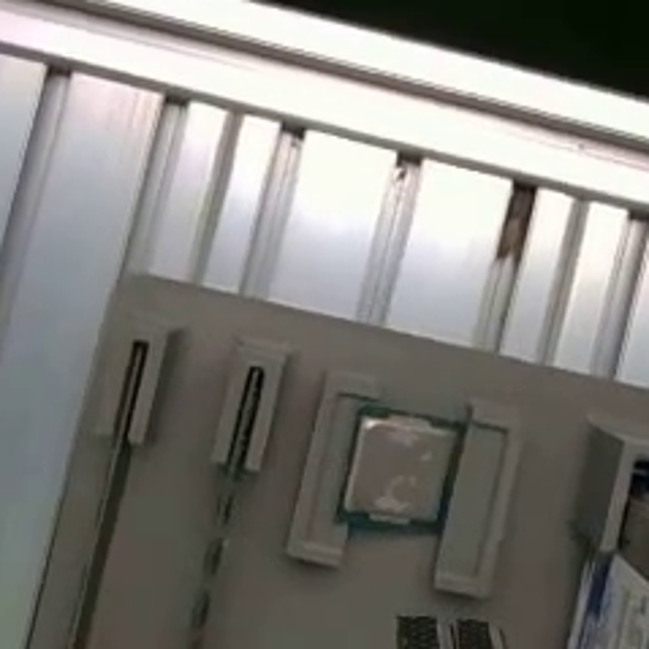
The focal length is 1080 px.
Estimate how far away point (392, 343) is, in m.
0.351
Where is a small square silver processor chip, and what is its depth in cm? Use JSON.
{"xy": [400, 460], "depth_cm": 34.0}
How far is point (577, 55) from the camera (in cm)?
120.3
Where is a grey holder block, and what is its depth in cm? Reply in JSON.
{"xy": [484, 479], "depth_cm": 34.3}
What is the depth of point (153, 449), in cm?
34.6
